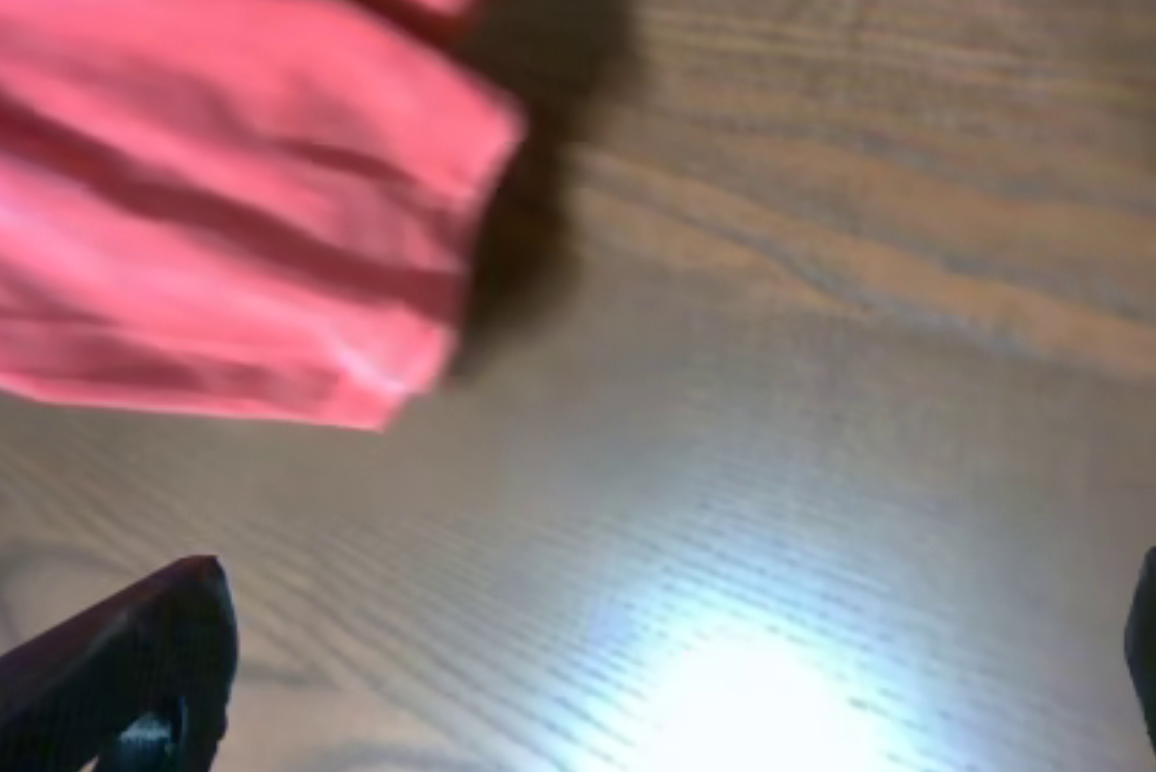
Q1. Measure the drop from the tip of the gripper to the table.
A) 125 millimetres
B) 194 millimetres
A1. B

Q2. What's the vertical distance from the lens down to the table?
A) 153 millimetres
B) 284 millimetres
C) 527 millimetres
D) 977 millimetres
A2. B

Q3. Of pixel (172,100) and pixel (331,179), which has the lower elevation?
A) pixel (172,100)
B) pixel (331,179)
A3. B

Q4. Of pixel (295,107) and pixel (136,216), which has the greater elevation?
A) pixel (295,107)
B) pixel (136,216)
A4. B

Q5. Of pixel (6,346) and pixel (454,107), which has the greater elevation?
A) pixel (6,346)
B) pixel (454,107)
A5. A

